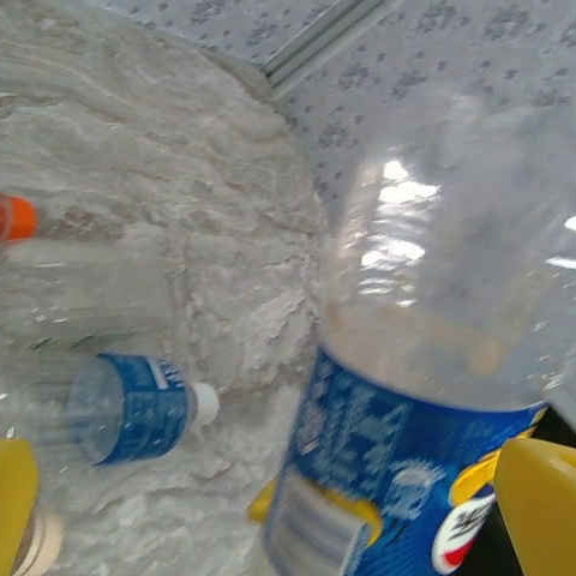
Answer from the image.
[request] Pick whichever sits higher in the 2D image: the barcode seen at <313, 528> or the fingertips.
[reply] the fingertips
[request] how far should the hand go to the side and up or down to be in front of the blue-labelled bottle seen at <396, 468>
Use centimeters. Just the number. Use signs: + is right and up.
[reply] [+3.1, -1.4]
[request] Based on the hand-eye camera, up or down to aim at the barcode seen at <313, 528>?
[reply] down
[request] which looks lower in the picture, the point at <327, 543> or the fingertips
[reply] the point at <327, 543>
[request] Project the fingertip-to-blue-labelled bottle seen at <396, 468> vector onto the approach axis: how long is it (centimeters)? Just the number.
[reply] 1.3
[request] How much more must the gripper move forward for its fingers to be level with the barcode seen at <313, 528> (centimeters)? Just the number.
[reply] 1.7
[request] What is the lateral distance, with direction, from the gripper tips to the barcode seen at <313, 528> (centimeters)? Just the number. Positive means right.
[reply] +1.4
